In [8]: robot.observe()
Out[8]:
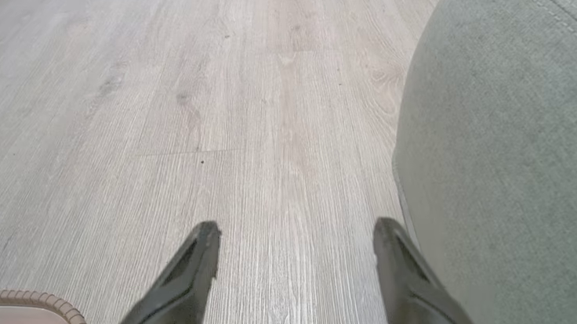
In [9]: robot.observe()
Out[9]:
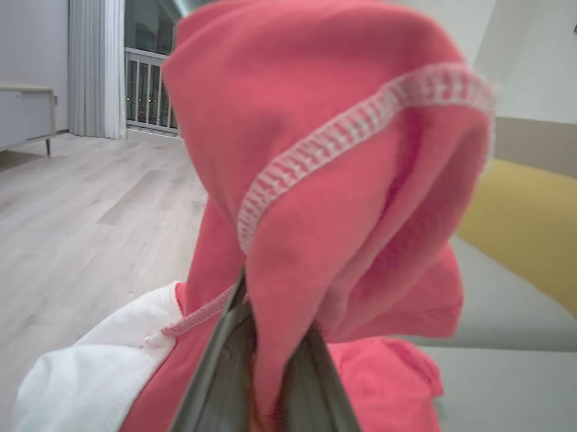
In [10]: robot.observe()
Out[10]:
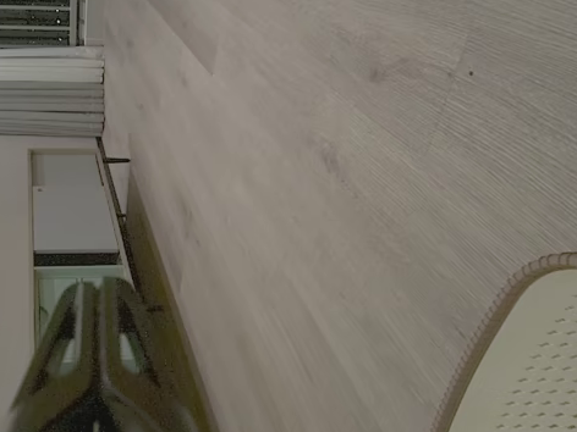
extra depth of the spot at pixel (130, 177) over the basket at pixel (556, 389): 97.3 inches
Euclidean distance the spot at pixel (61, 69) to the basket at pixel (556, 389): 152.5 inches
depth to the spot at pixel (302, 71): 46.9 inches
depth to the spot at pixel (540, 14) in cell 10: 27.2 inches
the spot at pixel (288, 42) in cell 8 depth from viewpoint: 36.0 inches
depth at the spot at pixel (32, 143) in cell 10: 149.0 inches
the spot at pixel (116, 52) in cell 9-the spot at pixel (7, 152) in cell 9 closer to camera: the spot at pixel (7, 152) in cell 9
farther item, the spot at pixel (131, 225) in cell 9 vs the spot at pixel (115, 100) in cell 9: the spot at pixel (115, 100) in cell 9
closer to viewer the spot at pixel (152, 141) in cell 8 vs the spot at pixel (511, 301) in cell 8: the spot at pixel (511, 301) in cell 8
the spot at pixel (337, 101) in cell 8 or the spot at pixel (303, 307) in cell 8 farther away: the spot at pixel (337, 101) in cell 8
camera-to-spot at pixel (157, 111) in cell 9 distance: 151.5 inches
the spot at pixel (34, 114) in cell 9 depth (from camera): 77.3 inches
